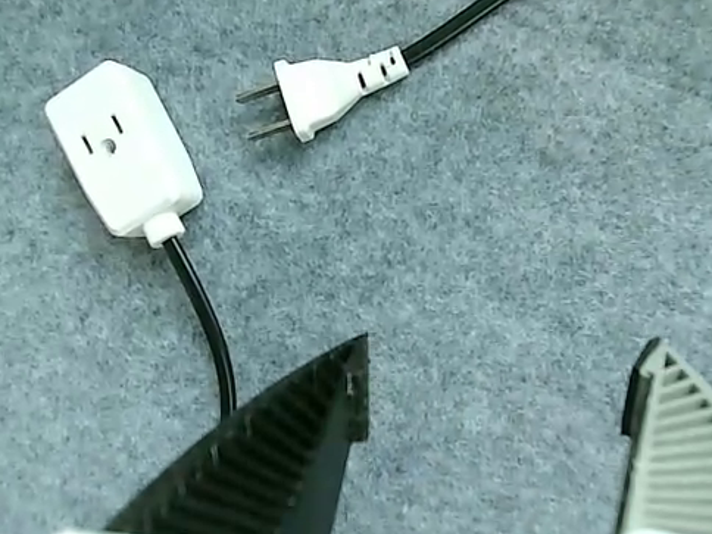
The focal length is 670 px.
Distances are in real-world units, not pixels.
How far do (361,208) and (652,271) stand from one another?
0.083m

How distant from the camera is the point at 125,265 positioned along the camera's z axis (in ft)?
0.700

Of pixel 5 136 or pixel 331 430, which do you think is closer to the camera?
pixel 331 430

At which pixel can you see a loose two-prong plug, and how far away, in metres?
(318,91), 0.188 metres

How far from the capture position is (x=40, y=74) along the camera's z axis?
0.216 meters

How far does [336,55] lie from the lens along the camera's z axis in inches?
7.74

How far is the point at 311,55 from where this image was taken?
19.8cm

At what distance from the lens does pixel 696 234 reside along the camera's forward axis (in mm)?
177

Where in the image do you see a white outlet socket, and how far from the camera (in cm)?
(122, 149), 19.5 cm

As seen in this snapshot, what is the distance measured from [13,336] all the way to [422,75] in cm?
15.4

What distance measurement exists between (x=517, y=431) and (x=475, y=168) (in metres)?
0.076

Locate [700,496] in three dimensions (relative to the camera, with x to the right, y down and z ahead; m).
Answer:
(0.046, 0.031, 0.089)

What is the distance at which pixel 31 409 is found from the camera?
22.2 centimetres

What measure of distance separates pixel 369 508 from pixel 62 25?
17.6cm

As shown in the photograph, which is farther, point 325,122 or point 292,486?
point 325,122

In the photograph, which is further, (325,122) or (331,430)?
(325,122)

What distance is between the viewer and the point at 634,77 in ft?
0.588

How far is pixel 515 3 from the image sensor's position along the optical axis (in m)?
0.185

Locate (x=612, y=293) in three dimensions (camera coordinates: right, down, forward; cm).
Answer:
(7.1, 0.7, 18.2)
